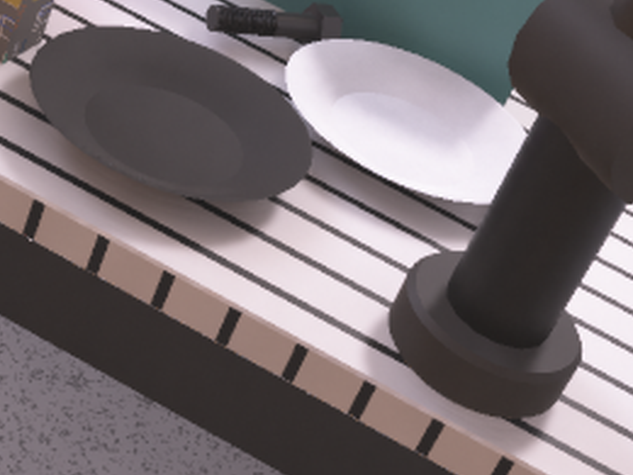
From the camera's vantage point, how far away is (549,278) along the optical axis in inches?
31.12

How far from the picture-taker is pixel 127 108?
0.92 metres

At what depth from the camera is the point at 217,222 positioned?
34.24 inches

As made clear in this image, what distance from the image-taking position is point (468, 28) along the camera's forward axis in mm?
1087

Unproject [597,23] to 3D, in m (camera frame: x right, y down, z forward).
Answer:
(0.140, -0.107, 0.732)

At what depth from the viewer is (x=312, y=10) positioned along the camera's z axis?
107.8cm

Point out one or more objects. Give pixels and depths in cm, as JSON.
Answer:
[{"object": "bolt", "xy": [276, 25], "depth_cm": 105.4}]

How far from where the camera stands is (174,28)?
1.04 meters

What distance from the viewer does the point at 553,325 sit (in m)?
0.83

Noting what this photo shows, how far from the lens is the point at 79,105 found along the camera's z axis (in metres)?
0.90
